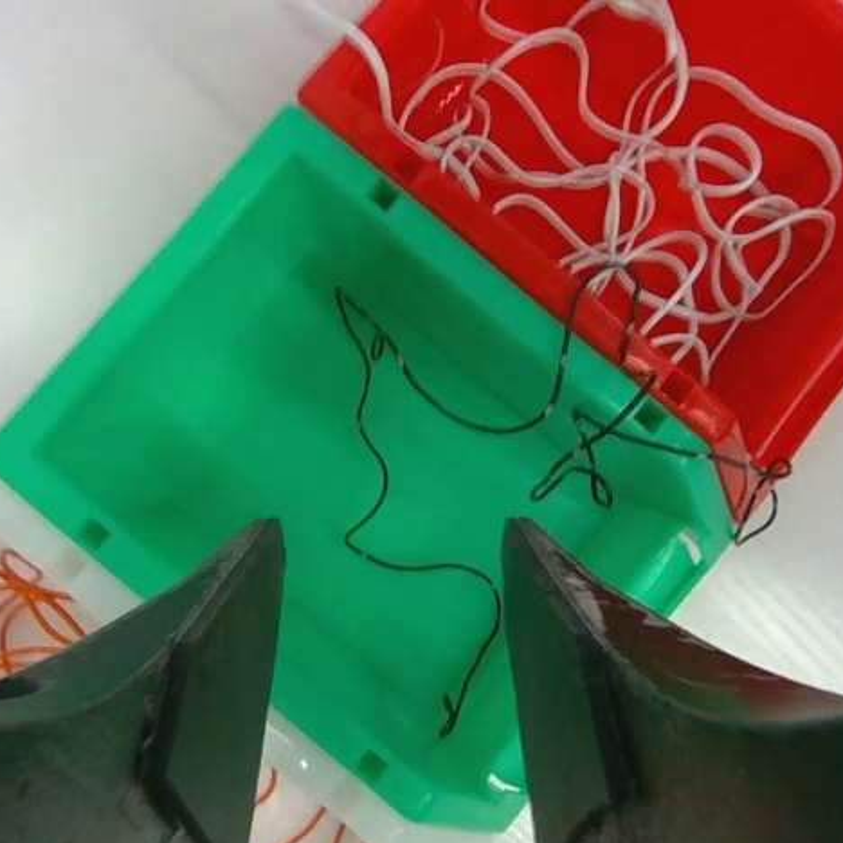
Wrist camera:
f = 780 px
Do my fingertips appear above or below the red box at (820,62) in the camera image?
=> Below.
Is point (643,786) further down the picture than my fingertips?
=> Yes.
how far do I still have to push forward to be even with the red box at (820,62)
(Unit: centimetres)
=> ~14.0cm.
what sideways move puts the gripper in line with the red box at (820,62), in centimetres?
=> 12.2cm right.
